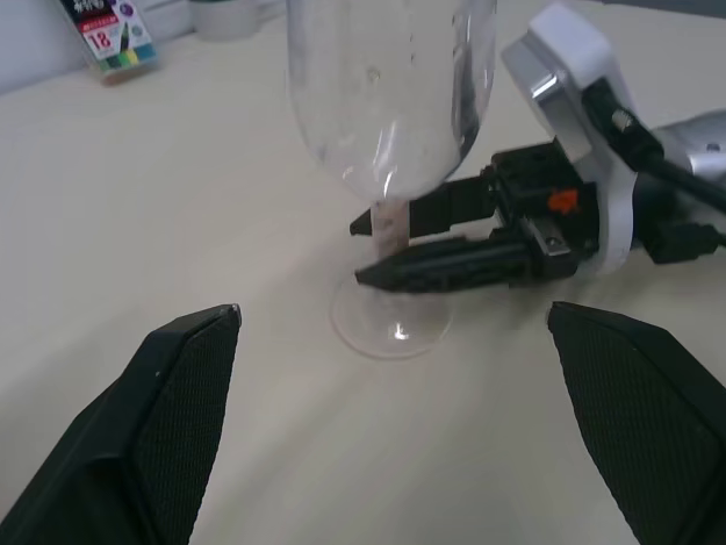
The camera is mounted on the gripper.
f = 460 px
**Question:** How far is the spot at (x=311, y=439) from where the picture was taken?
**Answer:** 20.2 centimeters.

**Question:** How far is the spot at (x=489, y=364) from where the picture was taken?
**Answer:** 22.3 centimeters.

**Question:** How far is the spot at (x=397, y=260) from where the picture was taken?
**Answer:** 20.4 centimeters.

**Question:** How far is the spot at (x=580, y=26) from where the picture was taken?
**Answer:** 15.9 centimeters.

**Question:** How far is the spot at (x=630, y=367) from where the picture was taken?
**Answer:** 7.5 centimeters.

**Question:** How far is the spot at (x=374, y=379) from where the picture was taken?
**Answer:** 22.2 centimeters.

